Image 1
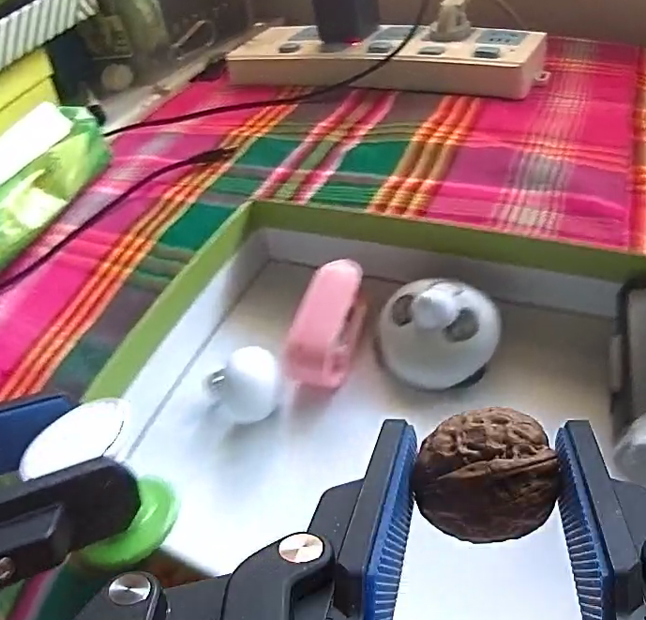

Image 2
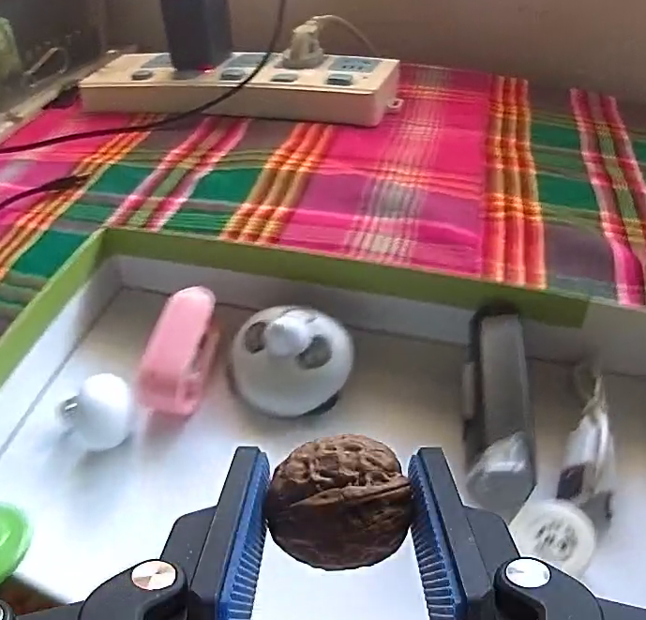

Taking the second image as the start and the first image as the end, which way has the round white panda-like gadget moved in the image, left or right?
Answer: right
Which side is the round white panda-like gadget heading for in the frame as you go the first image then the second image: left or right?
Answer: left
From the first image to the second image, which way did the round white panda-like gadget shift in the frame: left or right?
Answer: left
